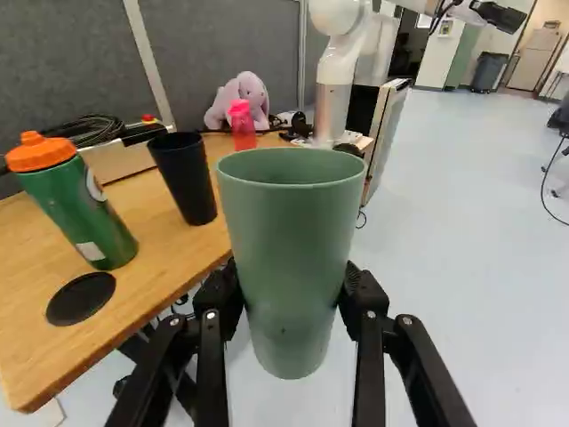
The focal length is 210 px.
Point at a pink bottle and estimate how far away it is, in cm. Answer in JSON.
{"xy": [242, 120], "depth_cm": 57.0}
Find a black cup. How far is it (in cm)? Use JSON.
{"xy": [179, 151], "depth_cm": 33.0}
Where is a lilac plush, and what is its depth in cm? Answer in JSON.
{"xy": [245, 86], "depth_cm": 73.5}
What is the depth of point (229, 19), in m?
0.809
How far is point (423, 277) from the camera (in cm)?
111.3
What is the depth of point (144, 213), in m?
0.492
